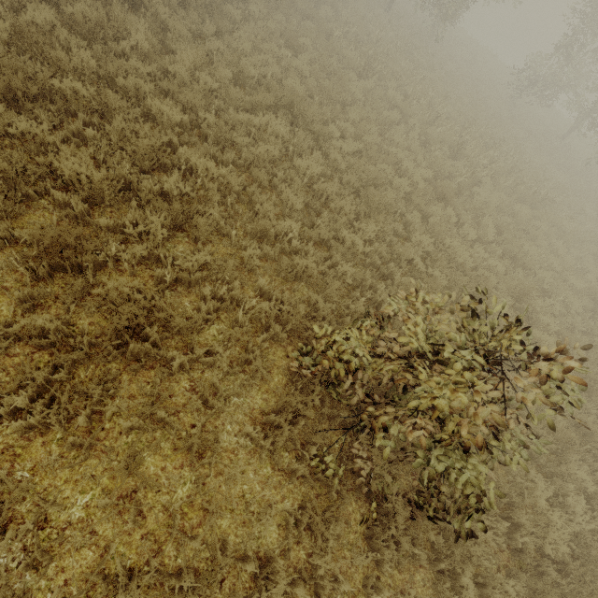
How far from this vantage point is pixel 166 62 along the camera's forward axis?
22.6 ft

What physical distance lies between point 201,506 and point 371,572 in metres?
2.25

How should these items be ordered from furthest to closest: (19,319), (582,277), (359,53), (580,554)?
(359,53), (582,277), (580,554), (19,319)

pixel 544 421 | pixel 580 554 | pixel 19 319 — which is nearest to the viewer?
pixel 19 319

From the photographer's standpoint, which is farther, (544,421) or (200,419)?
(544,421)

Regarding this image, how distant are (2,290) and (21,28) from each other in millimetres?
4985

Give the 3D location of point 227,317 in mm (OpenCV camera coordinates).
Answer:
(-1108, 283, 4637)

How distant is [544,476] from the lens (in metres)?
5.43

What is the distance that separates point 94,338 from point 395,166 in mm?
8502

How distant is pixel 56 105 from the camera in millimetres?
5141

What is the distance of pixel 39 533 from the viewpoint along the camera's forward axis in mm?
2777

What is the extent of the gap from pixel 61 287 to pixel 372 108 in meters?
10.8

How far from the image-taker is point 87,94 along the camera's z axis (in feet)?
16.7

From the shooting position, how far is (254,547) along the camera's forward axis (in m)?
3.20

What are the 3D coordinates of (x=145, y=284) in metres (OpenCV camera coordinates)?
(-2.26, -0.21, 4.39)

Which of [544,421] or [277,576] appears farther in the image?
[544,421]

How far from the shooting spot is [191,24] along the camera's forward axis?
8.25 meters

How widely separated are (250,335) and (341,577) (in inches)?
119

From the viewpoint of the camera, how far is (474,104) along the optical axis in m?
16.5

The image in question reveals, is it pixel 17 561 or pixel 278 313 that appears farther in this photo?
pixel 278 313

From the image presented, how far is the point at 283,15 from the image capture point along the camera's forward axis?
1171 cm

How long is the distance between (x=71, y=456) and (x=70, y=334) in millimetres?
1350

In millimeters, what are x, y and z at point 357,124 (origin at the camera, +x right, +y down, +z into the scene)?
(1776, -5300, 9094)
